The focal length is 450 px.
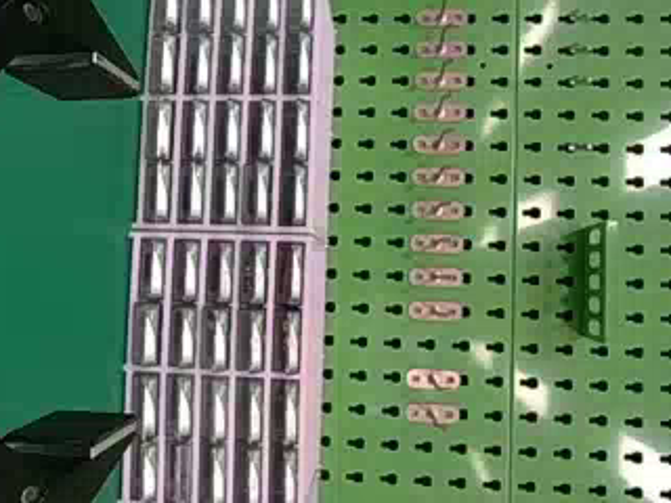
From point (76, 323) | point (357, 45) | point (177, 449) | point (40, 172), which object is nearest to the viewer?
point (40, 172)

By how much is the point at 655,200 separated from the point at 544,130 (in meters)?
0.190

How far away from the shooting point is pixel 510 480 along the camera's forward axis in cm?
63.7

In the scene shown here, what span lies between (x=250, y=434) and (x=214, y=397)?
0.060m

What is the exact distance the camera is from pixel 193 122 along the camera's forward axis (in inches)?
21.99

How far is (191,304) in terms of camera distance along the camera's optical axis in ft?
1.785

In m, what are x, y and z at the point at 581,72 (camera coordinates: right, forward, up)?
(0.370, 0.663, 0.269)

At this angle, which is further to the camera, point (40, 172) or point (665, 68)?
point (665, 68)

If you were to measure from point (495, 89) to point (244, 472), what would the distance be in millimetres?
629

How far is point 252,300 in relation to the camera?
1.738 feet

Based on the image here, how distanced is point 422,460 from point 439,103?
1.743 feet

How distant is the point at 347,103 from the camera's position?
0.698 m

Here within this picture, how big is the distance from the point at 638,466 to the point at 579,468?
82 millimetres

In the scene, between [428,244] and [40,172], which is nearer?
[40,172]

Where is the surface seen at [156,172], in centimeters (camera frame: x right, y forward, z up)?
(-21.7, 55.7, 9.5)

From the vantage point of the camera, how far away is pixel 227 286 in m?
0.537

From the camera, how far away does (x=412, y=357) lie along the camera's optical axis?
66.4 cm

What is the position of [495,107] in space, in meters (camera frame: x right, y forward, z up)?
(0.242, 0.672, 0.216)

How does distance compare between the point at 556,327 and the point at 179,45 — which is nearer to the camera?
the point at 179,45

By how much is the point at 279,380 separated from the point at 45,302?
25.1 centimetres

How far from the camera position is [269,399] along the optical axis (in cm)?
52.8

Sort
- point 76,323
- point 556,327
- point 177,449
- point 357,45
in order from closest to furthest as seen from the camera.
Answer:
point 76,323
point 177,449
point 556,327
point 357,45

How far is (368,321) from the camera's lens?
67.4cm
